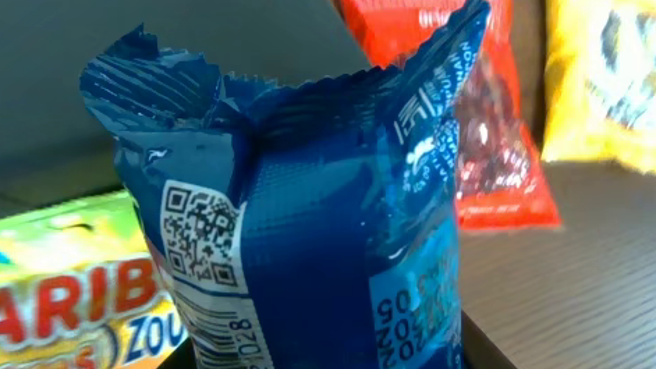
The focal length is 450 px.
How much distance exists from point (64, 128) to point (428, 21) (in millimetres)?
170

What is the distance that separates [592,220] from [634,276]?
0.155 ft

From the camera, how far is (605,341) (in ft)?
0.900

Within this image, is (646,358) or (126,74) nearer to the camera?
(126,74)

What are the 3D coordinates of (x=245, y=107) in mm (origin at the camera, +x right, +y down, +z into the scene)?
(-12, -11, 65)

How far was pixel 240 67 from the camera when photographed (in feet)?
0.482

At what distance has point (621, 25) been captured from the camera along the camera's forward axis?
26.5 cm

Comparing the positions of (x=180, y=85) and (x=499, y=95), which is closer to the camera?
(x=180, y=85)

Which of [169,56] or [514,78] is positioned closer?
[169,56]

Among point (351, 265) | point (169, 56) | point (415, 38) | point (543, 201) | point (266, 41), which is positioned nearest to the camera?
point (351, 265)

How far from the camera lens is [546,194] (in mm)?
240

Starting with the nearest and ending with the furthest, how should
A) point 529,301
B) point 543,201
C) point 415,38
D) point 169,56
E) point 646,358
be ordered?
point 169,56
point 415,38
point 543,201
point 529,301
point 646,358

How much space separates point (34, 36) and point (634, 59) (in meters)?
0.306

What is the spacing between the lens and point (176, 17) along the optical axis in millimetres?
154

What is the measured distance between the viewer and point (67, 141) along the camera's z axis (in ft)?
0.413

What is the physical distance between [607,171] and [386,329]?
0.953 ft

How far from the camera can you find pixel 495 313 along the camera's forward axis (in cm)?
25.3

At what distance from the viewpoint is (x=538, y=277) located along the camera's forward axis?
0.867 feet

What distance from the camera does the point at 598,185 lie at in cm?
28.6

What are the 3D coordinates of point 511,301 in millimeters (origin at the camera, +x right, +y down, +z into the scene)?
(104, 66, 257)

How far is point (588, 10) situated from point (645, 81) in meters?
0.056

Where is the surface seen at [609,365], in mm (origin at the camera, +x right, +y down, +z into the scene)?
(170, 109, 273)
